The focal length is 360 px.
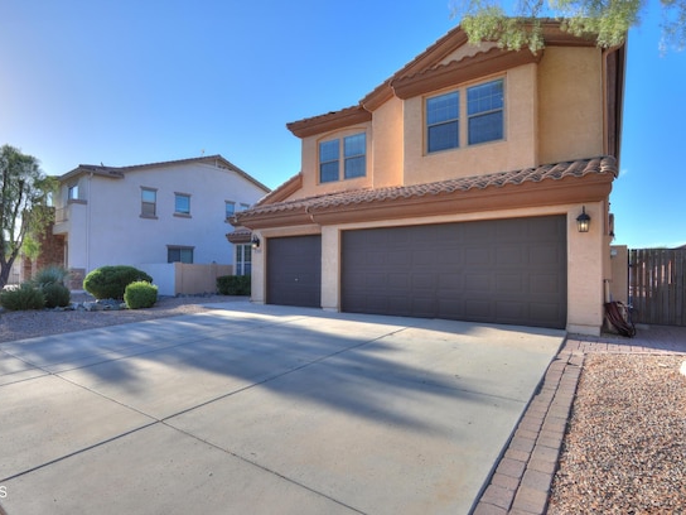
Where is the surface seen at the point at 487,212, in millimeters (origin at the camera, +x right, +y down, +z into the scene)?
(3353, -1041, 8640)

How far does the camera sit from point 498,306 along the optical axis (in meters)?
8.49

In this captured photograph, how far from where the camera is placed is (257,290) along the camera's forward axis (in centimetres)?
1290

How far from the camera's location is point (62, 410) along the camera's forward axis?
3.65m

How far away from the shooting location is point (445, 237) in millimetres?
9290

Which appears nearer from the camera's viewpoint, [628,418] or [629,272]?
[628,418]

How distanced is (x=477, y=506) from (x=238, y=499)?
5.00ft

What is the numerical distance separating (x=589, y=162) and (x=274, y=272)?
9.37m

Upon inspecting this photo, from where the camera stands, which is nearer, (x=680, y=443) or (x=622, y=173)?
(x=680, y=443)

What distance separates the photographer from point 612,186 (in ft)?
23.9

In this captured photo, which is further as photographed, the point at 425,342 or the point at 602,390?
the point at 425,342

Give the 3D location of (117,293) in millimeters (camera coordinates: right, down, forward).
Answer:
(-9349, 1497, 14588)

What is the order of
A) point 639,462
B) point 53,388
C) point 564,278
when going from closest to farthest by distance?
point 639,462, point 53,388, point 564,278

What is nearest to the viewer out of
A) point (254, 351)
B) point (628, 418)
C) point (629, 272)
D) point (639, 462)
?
point (639, 462)

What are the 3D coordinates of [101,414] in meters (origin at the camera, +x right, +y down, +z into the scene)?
(-2.45, 1.60, 3.56)

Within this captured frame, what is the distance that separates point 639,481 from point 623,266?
856 cm

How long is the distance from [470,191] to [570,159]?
2595 mm

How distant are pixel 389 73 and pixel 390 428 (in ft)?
36.2

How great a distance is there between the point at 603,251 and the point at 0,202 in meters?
23.6

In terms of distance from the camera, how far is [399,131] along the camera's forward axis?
11408mm

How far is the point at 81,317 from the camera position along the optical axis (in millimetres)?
9943

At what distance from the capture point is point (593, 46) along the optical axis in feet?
28.2

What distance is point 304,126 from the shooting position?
1333 cm
